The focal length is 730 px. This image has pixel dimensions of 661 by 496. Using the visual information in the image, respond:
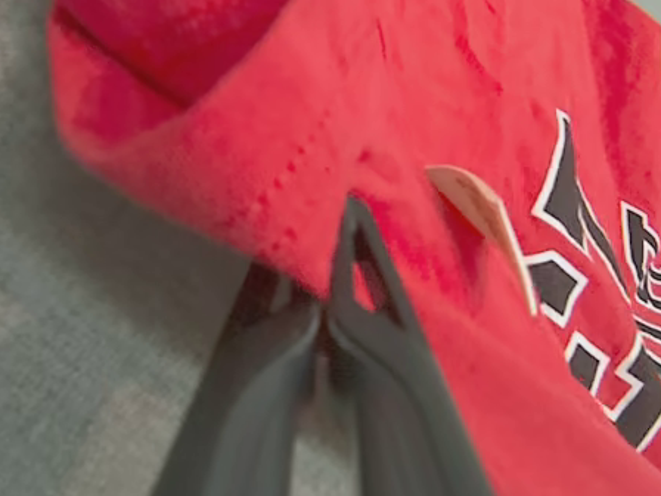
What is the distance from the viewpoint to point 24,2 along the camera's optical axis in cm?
9.6

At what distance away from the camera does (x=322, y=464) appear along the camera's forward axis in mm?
145

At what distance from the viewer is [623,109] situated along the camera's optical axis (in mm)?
280

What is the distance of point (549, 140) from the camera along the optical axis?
220mm

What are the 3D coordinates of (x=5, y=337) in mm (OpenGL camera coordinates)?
(-44, -12, -97)

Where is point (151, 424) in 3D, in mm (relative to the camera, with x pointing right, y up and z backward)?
(-28, -28, -116)

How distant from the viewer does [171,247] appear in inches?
4.62

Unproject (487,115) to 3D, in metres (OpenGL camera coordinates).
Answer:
(0.042, 0.035, -0.192)

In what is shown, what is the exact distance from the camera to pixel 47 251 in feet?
0.332

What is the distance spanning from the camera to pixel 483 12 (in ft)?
0.645

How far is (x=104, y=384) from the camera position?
4.30 inches

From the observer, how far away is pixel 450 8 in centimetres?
18.2
